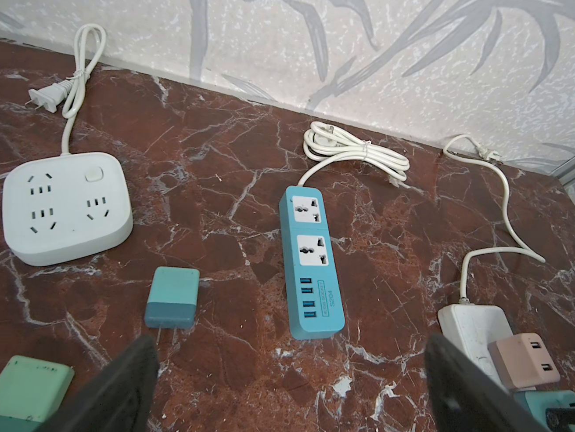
**Question:** If the goal is to get the white square power strip at <66, 206> nearer the photo's vertical midline, should I tap its left or right side?
**Answer:** Left.

**Question:** In the camera's view, which direction should the gripper travel to reach the white square power strip at <66, 206>, left or right?
**Answer:** Left.

